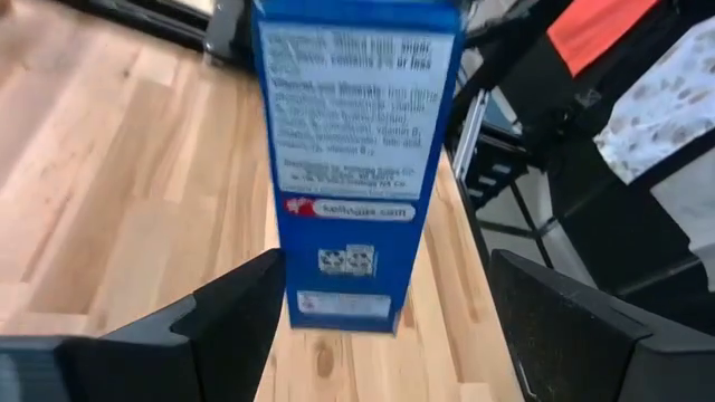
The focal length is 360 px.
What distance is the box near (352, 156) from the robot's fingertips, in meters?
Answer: 0.04 m in a straight line.
